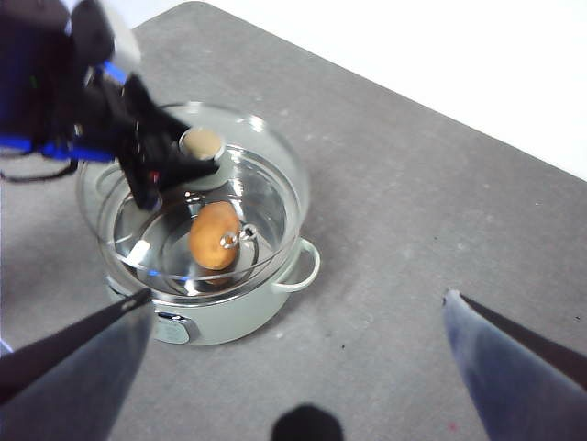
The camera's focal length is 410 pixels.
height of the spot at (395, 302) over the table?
It's 0.0 cm up.

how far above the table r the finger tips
The drop is 41.8 cm.

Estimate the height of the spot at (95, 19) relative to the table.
It's 36.2 cm up.

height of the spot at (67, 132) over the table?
Its height is 29.3 cm.

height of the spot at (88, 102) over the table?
Its height is 30.9 cm.

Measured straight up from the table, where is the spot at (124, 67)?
Its height is 32.5 cm.

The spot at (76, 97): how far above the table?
Its height is 31.5 cm.

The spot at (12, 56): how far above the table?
Its height is 35.8 cm.

